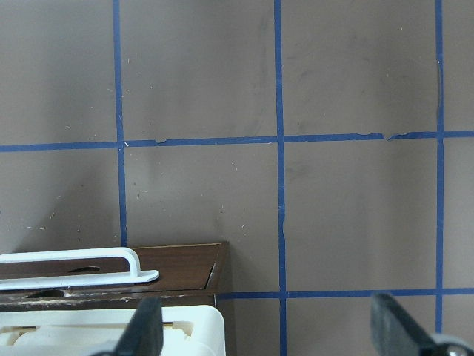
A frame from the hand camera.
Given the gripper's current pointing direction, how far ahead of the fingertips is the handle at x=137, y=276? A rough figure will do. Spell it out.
Twenty-two centimetres
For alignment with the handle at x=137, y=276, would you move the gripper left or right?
Left
